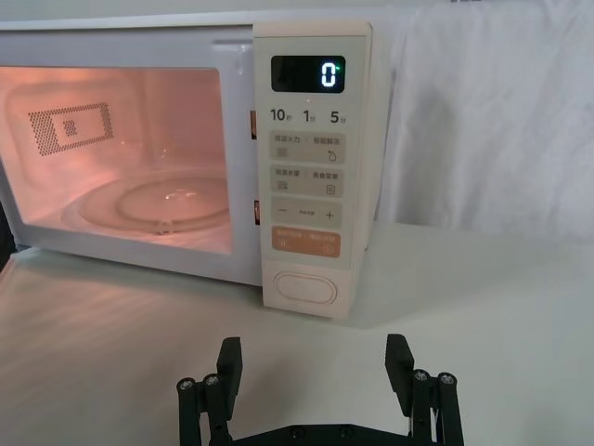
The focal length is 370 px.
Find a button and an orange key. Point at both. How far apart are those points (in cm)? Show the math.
Button: at (304, 287), depth ≈ 32.6 cm
Orange key: at (306, 244), depth ≈ 30.7 cm
Difference in the image plane ≈ 3.9 cm
Depth difference = 32.6 - 30.7 = 1.9 cm
Total distance = √(difference in the image plane² + depth difference²) = √(3.9² + 1.9²) = 4.3 cm
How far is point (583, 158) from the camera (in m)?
0.525
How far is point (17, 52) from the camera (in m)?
0.303
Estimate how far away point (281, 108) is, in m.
0.266
